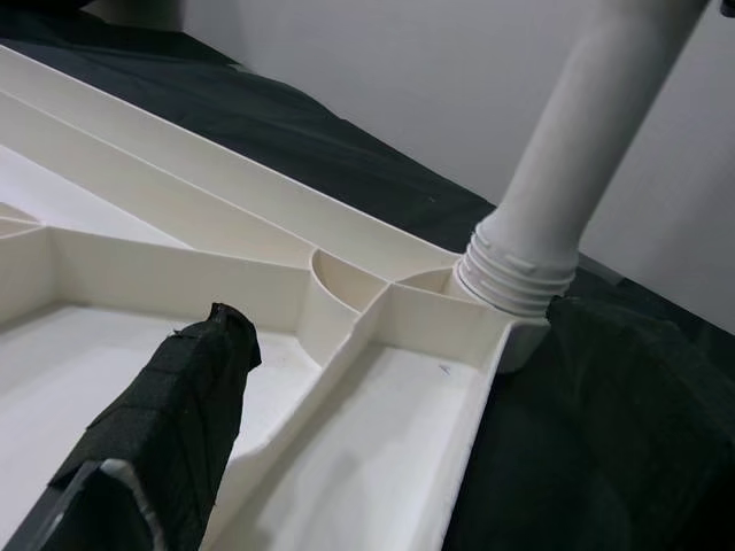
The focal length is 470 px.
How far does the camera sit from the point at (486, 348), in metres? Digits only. 0.223
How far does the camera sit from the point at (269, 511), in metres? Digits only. 0.137
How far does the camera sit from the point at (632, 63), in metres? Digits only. 0.180
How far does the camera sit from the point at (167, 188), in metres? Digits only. 0.264
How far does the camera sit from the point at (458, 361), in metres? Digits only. 0.226
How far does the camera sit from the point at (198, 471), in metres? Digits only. 0.072
